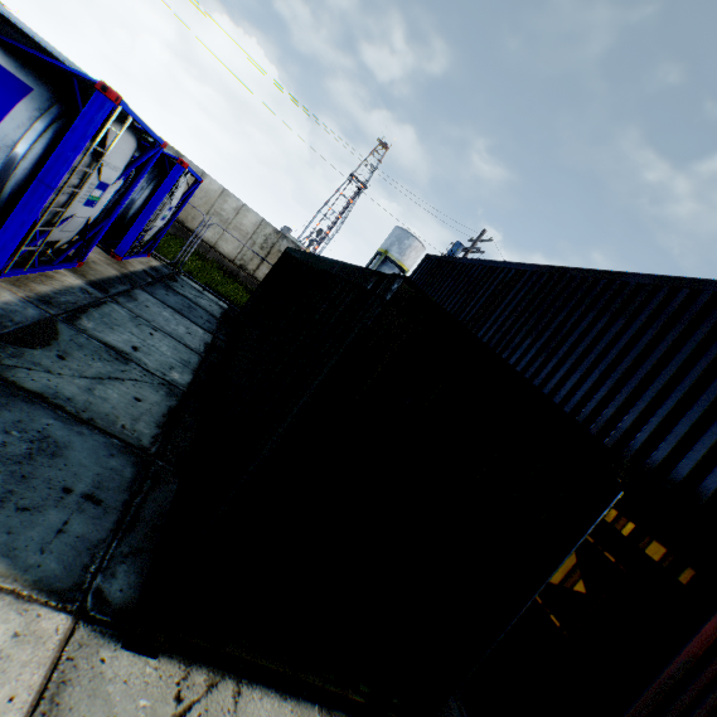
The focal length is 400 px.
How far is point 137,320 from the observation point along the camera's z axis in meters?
7.59

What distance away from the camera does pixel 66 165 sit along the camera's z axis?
16.7 ft

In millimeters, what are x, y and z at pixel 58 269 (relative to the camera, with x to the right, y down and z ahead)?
(-5386, -1635, 7097)

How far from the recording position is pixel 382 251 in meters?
41.8

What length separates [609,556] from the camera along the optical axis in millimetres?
4662

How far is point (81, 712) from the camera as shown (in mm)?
2284

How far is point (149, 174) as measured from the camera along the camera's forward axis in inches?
386

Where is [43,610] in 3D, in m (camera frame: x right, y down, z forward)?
(-1.96, 1.56, 2.56)

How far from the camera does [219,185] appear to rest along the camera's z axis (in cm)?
2039

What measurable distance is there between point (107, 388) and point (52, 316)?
1.61 metres

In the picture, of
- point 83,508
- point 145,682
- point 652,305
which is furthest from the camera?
point 652,305

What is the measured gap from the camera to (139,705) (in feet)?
8.20

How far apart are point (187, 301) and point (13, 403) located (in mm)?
7812

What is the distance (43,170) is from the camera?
5.05 m

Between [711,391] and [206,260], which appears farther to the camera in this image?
[206,260]

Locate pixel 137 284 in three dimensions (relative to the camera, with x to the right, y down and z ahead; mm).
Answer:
(-5296, -1824, 9525)

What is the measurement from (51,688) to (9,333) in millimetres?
3961

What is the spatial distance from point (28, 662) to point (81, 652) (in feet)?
0.91

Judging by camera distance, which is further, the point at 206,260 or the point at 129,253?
the point at 206,260

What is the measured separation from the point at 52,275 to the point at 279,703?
7.11 meters

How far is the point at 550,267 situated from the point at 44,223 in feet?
30.1

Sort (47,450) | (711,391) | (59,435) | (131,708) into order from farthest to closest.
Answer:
(711,391) → (59,435) → (47,450) → (131,708)

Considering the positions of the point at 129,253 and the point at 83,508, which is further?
the point at 129,253
